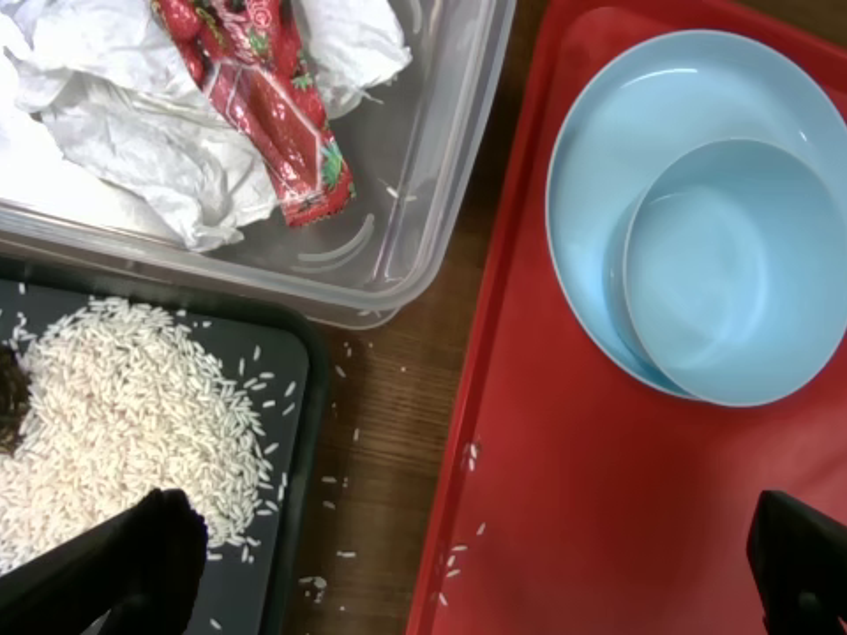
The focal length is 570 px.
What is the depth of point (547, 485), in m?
0.285
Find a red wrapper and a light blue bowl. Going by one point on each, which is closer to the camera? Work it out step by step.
Red wrapper: at (242, 53), depth ≈ 22.9 cm
Light blue bowl: at (733, 283), depth ≈ 30.5 cm
Depths: 22.9 < 30.5
Closer: red wrapper
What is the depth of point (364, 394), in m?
0.267
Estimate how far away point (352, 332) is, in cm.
26.7
